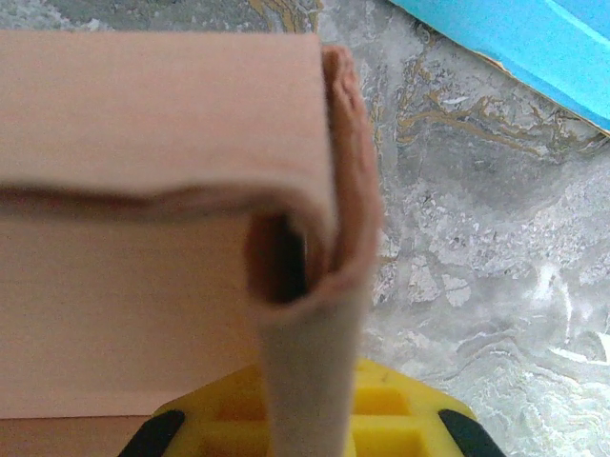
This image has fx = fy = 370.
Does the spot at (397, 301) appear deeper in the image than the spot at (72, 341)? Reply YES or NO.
YES
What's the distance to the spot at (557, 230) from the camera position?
roughly 16 cm
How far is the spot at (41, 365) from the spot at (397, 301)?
roughly 12 cm
